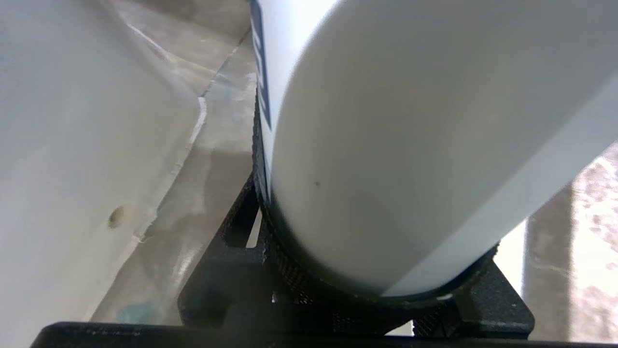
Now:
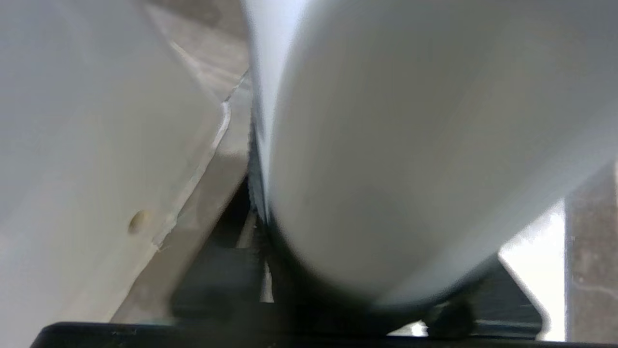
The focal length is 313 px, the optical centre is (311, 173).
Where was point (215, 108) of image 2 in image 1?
[192, 103]
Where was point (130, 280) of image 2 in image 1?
[114, 270]
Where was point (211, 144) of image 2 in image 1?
[189, 139]
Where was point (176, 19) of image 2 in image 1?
[152, 13]
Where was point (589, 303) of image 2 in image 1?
[541, 281]
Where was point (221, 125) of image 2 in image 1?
[198, 120]
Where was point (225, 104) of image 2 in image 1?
[201, 99]
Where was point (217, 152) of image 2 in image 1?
[194, 146]
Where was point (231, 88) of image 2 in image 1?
[207, 83]
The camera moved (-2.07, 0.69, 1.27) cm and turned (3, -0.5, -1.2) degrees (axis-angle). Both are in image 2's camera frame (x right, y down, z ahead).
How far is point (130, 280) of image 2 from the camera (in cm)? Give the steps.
In image 1: (114, 270)
Lens distortion: small
With the camera's turn undone = (114, 270) rotated by (-3, 0.5, 1.2) degrees = (112, 283)
Parallax in x = 112 - 130 = -18 px
Pixels from centre = 112 - 311 = -199 px
Depth = (focal length * move right - pixels from centre * move ahead) / parallax = (313 * (-2.07) - (-199) * 1.27) / (-18) = (-647.91 - (-252.73)) / (-18) = -395.18 / (-18) = 22.0 cm
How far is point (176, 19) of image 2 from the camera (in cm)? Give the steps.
In image 1: (152, 13)
Lens distortion: small
With the camera's turn undone = (152, 13) rotated by (-3, 0.5, 1.2) degrees = (162, 31)
Parallax in x = 162 - 176 = -14 px
Pixels from centre = 162 - 311 = -149 px
Depth = (focal length * move right - pixels from centre * move ahead) / parallax = (313 * (-2.07) - (-149) * 1.27) / (-14) = (-647.91 - (-189.23)) / (-14) = -458.68 / (-14) = 32.8 cm
